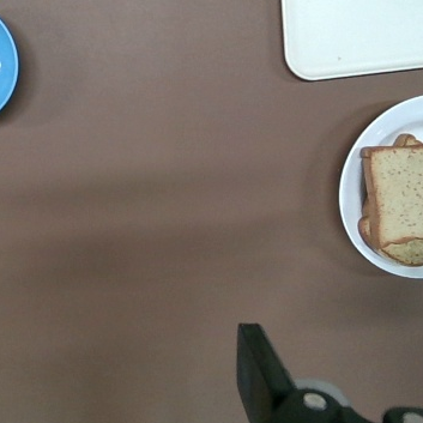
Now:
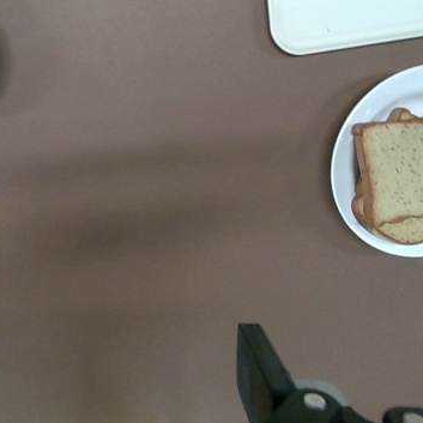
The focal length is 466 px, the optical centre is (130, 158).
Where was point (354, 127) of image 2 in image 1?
[362, 150]
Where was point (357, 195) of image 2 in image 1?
[364, 216]
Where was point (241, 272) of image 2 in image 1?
[249, 288]
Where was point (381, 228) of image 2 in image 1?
[386, 248]
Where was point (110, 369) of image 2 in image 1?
[118, 380]
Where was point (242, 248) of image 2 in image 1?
[251, 264]
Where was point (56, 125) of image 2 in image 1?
[78, 138]
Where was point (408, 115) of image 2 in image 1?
[413, 141]
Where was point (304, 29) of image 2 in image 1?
[317, 56]
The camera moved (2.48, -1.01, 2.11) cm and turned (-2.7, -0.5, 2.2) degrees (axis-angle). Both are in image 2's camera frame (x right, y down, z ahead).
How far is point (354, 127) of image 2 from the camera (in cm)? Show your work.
Same point in image 1: (362, 150)
Lens distortion: small
Corrected for the turn = (362, 150) rotated by (2.7, 0.5, -2.2) degrees = (367, 119)
Disparity in x = 367 − 354 = 13 px
Pixels from centre = 367 − 130 = 237 px
Depth = (focal length × move right − pixels from centre × move ahead) ÷ disparity = (466 × 2.48 − 237 × 2.11) ÷ 13 = (1155.68 − 500.07) ÷ 13 = 655.61 ÷ 13 = 50.4 cm
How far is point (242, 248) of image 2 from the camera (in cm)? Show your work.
Same point in image 1: (251, 264)
Lens distortion: small
Corrected for the turn = (251, 264) rotated by (2.7, 0.5, -2.2) degrees = (258, 237)
Disparity in x = 258 − 242 = 16 px
Pixels from centre = 258 − 130 = 128 px
Depth = (focal length × move right − pixels from centre × move ahead) ÷ disparity = (466 × 2.48 − 128 × 2.11) ÷ 16 = (1155.68 − 270.08) ÷ 16 = 885.6 ÷ 16 = 55.4 cm
